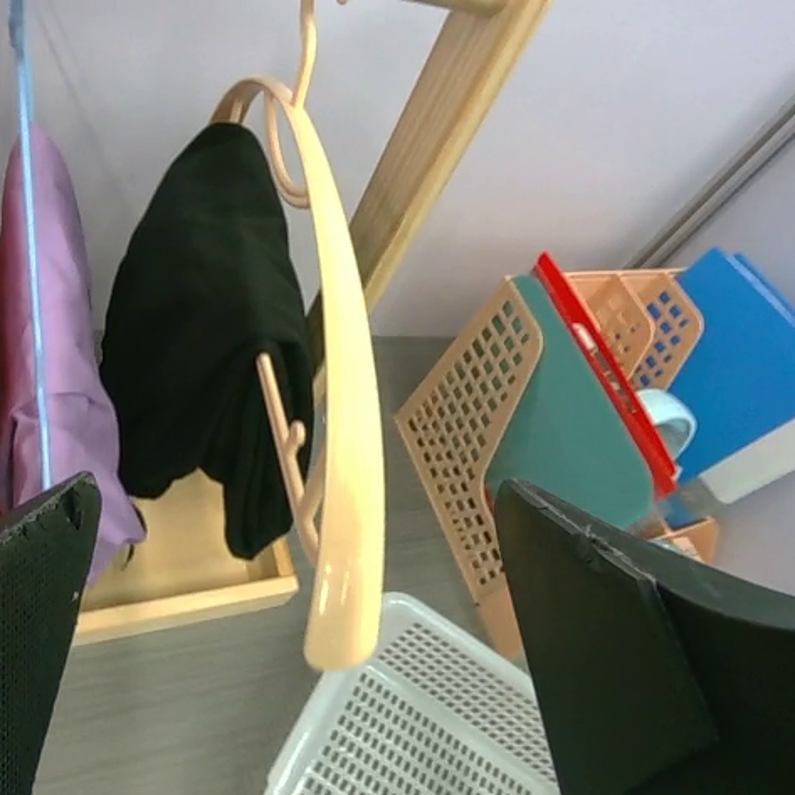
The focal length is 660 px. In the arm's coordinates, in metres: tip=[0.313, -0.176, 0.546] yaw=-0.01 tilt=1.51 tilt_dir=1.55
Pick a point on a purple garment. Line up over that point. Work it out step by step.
Purple garment: at (84, 436)
Going straight down, the gripper lands at: (112, 780)
Offset right in the picture ≈ -0.062 m
Offset up in the picture ≈ 0.115 m
Picture right, in the arm's axes = (cos(yaw), sin(yaw)) = (cos(-0.01), sin(-0.01)) = (1.000, -0.010)
Picture up, in the arm's axes = (-sin(yaw), cos(yaw)) = (0.010, 1.000)
Move = offset right × picture right + offset up × picture up = -0.062 × (1.000, -0.010) + 0.115 × (0.010, 1.000) = (-0.061, 0.116) m
New position = tip + move = (0.313, -0.176) + (-0.061, 0.116) = (0.252, -0.060) m
Distance to move = √((-0.061)² + 0.116²) = 0.131 m
Lined up to begin with (within 0.02 m)? 0.131 ≥ 0.02, so no
